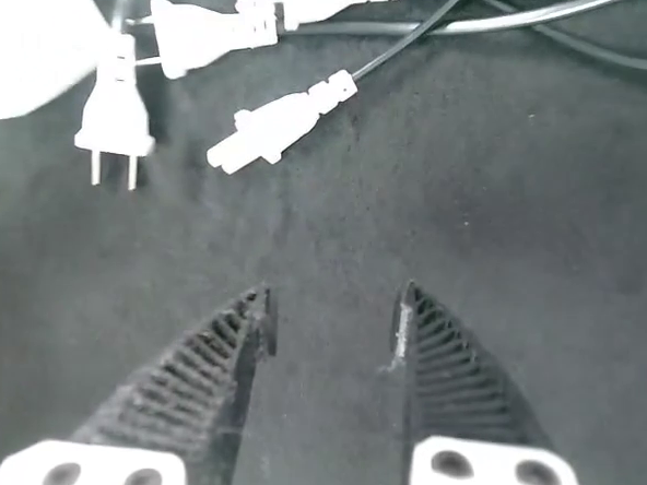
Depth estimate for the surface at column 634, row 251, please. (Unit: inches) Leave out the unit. 7.3
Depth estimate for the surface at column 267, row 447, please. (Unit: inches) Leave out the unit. 8.3
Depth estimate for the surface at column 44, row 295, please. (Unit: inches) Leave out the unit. 7.7
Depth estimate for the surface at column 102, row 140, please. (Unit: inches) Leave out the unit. 6.5
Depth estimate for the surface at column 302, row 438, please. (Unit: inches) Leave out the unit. 8.2
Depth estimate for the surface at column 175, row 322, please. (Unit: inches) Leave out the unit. 7.7
